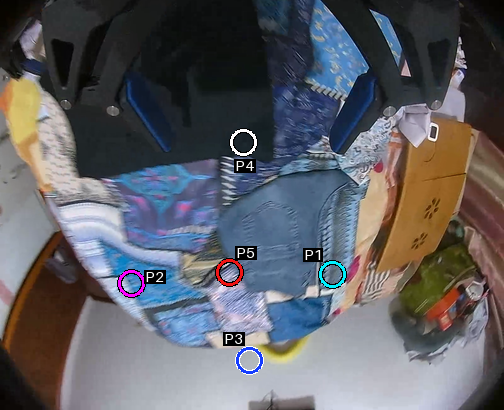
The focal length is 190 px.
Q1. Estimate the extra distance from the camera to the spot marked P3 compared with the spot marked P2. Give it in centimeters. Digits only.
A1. 59.2

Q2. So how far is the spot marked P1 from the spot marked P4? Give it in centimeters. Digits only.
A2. 40.8

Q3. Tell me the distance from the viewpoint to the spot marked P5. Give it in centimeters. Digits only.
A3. 45.6

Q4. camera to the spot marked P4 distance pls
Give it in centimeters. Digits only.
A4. 19.9

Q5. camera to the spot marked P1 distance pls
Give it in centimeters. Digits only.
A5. 44.6

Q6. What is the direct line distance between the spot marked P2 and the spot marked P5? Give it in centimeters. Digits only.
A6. 29.1

